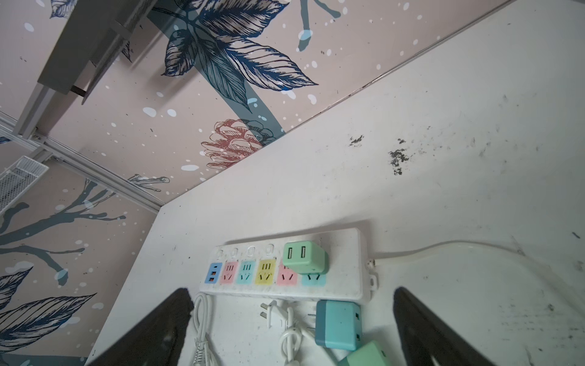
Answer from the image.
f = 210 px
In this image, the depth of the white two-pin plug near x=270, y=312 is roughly 27.1 cm.
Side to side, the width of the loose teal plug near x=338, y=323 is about 4.9 cm.
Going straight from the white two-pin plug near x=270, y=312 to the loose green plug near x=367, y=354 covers 12.6 cm.
